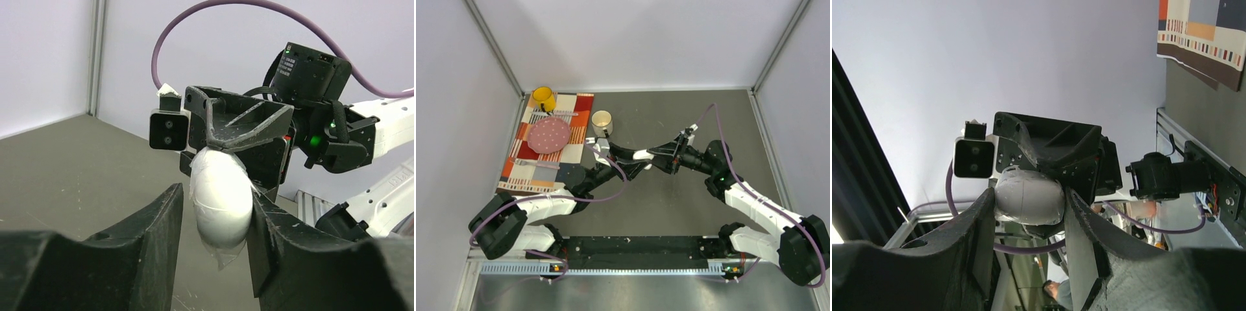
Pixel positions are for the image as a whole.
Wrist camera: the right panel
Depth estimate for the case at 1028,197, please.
13.6 centimetres
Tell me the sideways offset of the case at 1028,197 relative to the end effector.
left by 0.2 centimetres
